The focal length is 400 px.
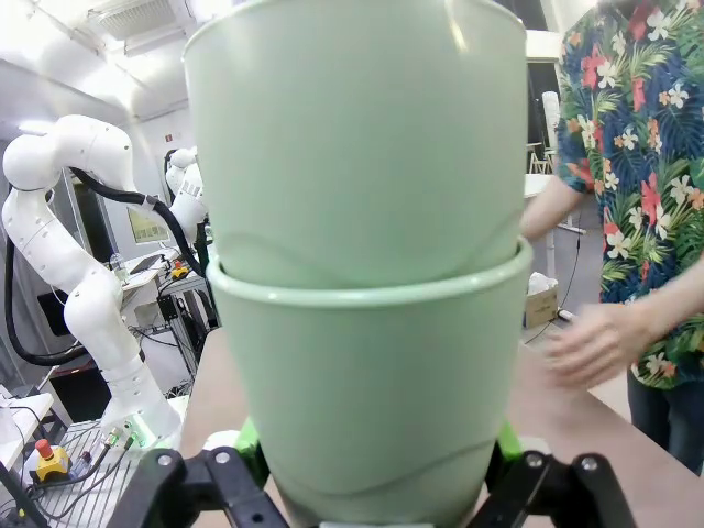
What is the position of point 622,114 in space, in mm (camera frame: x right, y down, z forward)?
(403, -247, 461)

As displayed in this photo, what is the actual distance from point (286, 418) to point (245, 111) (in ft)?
0.207

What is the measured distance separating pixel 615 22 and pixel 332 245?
656mm

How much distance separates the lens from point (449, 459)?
0.085 m

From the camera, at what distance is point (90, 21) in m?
2.175

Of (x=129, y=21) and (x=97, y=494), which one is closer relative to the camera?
(x=97, y=494)

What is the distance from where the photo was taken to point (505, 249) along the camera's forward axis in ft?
0.244

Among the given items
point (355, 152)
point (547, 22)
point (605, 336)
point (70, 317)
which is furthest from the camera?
point (547, 22)

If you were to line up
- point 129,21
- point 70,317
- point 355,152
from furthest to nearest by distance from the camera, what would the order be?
point 129,21 → point 70,317 → point 355,152

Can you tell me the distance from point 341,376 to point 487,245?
0.120ft

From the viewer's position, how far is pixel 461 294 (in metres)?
0.068

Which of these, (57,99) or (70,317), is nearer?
(70,317)

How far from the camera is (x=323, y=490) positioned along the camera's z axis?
0.294 feet

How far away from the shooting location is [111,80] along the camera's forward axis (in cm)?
346.8

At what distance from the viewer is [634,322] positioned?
14.95 inches

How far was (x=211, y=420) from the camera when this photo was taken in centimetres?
62.5

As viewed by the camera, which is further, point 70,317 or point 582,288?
point 582,288

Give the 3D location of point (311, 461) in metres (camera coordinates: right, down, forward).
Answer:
(-0.010, 0.043, 0.086)

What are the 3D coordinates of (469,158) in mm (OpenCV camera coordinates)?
(20, -21, 63)

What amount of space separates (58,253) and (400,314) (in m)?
0.795

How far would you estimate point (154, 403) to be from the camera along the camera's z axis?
2.610 ft

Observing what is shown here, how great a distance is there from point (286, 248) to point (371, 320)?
1.9 cm

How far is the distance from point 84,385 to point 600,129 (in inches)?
100.80
